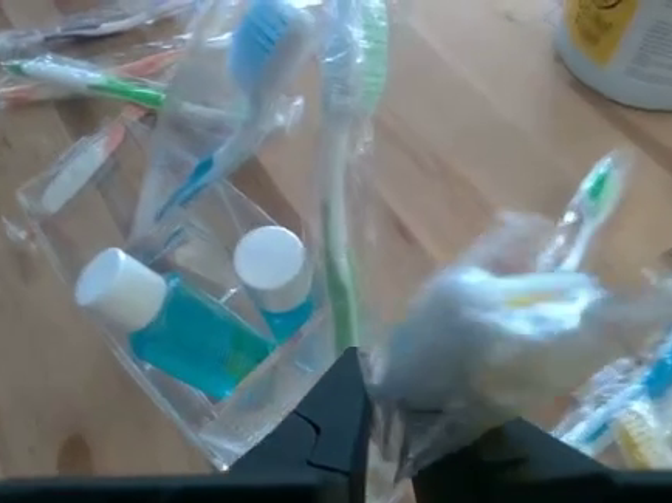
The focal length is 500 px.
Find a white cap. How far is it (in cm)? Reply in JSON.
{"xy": [120, 291], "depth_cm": 15.4}
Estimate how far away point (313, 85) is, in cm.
30.0
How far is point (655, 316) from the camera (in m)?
0.214
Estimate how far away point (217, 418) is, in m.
0.220
